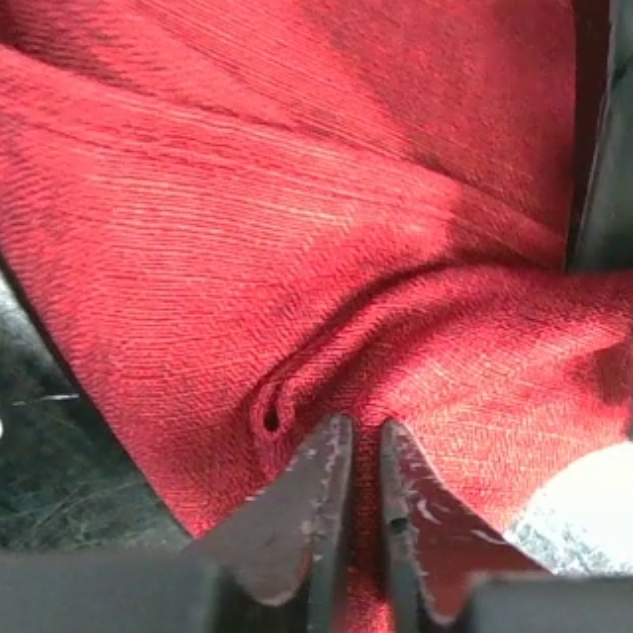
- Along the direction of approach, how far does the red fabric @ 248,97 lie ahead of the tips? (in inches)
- 1.5 in
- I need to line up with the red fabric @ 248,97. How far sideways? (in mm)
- left by 22 mm
